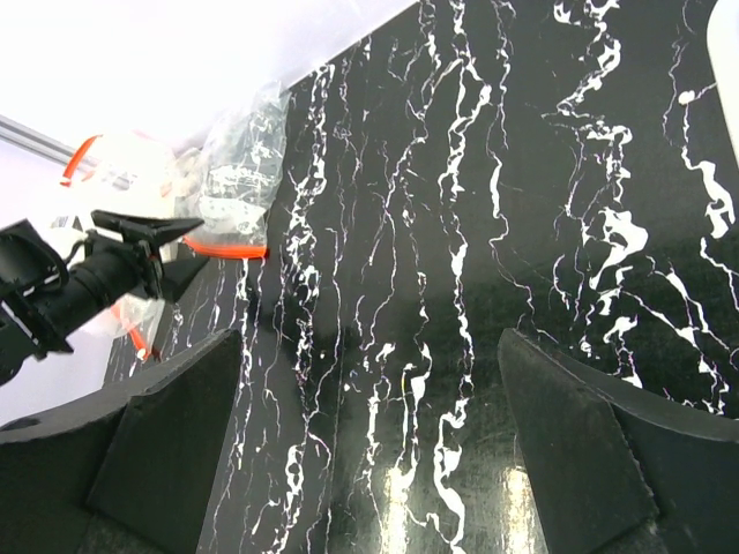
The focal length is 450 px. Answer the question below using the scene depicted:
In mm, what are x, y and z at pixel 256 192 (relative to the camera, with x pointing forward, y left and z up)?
(604, 157, 120)

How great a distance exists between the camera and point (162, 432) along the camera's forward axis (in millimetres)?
95

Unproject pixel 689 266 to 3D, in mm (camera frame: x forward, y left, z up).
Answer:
(269, -190, 10)

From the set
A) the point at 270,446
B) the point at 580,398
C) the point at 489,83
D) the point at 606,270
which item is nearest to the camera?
the point at 580,398

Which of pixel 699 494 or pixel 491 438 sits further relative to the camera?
pixel 491 438

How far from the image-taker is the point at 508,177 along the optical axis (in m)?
0.37

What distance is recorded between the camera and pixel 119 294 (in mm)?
498

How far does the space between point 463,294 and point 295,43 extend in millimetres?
441

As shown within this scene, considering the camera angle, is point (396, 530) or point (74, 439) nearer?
point (74, 439)

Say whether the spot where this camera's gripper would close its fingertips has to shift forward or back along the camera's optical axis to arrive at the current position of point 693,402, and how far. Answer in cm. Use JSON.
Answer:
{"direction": "forward", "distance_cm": 9.9}

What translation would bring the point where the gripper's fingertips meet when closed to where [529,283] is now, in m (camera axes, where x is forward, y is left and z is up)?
(0.184, -0.116, 0.018)

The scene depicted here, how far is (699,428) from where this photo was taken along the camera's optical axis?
6.9cm

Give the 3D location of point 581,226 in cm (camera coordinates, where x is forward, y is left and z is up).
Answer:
(32.0, -14.7, 3.9)

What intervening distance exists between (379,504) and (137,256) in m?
0.37

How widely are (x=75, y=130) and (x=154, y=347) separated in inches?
16.58

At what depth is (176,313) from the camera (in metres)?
0.69

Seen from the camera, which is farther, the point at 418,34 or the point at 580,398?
the point at 418,34

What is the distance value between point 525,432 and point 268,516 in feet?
1.27

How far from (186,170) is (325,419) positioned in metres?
0.57

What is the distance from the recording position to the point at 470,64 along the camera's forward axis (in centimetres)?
44.1

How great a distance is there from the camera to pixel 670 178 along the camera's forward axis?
29.1cm

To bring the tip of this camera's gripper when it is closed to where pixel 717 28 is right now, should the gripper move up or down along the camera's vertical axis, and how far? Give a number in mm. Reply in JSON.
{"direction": "up", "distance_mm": 132}

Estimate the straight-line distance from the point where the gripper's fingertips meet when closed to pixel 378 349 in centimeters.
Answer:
26.2

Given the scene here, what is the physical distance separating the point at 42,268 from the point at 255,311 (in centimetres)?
21.9

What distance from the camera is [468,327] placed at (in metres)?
0.36

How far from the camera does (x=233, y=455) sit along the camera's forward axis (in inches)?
19.58

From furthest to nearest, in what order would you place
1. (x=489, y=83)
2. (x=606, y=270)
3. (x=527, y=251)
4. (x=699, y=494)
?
(x=489, y=83)
(x=527, y=251)
(x=606, y=270)
(x=699, y=494)
